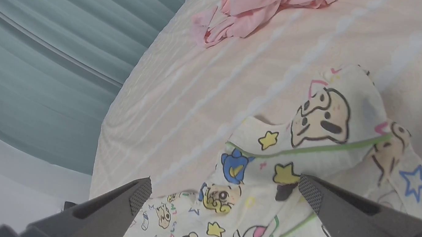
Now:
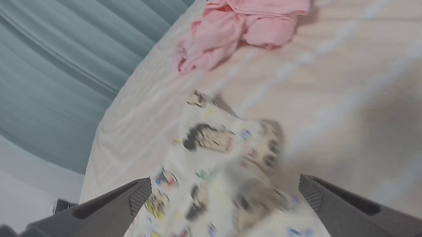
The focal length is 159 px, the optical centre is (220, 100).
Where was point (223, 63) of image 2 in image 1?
[261, 27]
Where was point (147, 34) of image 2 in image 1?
[150, 23]
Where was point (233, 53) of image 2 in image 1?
[273, 17]
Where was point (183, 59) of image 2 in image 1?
[208, 32]
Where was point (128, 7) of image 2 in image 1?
out of view
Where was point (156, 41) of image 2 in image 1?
[161, 28]
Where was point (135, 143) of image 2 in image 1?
[155, 128]
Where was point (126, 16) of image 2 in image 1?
[128, 6]
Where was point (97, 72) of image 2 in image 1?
[99, 66]
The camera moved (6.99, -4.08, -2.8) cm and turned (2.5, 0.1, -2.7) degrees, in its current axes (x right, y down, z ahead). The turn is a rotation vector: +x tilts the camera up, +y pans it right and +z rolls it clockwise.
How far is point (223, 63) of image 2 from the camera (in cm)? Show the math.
In image 1: (261, 27)
Lens distortion: too large to triangulate
Depth by eye ~ 28.0 cm
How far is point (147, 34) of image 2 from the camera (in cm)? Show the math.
In image 1: (150, 23)
Lens distortion: too large to triangulate
Depth by eye ~ 115.1 cm
